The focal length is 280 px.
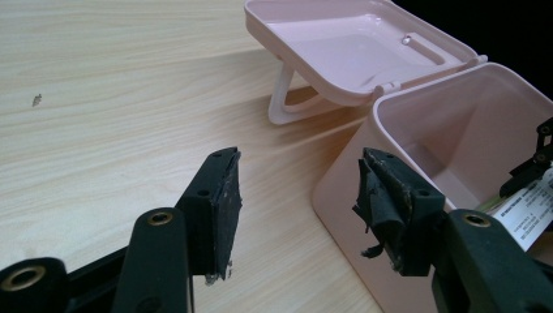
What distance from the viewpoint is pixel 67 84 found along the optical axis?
0.281 metres

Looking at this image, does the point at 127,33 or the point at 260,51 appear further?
the point at 260,51

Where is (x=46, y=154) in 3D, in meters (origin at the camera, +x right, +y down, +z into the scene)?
(-0.193, -0.001, 0.237)

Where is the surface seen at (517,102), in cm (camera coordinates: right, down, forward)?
(24.3, -5.4, 28.1)

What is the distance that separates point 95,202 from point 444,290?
243mm

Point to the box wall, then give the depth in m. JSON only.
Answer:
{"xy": [342, 189], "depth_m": 0.229}

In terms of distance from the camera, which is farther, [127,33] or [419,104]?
[127,33]

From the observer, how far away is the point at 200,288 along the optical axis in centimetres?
21.1

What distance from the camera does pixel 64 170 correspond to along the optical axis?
23.3 centimetres

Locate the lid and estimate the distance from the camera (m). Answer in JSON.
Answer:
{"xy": [352, 44], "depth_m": 0.305}

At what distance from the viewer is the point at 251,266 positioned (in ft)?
0.755

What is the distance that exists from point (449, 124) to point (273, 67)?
232 millimetres

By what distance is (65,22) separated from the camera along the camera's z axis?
12.95 inches

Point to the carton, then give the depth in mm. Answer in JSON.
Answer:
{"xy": [528, 210], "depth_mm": 216}

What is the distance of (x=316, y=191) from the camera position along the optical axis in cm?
26.6

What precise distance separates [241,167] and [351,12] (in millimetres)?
238

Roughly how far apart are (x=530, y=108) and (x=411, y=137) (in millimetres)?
111

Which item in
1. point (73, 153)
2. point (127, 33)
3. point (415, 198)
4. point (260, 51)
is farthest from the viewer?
point (260, 51)

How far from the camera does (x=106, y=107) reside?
0.913 feet

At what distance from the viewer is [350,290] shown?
0.241m
